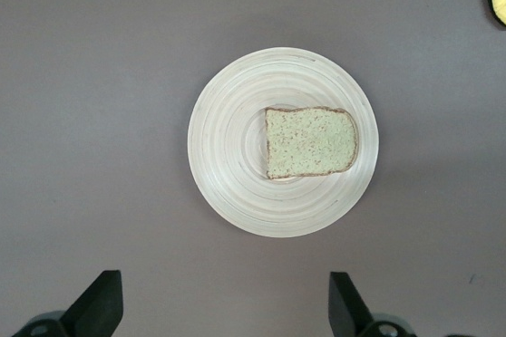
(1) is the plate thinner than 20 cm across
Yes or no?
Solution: No.
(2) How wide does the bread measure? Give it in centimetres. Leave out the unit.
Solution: 14
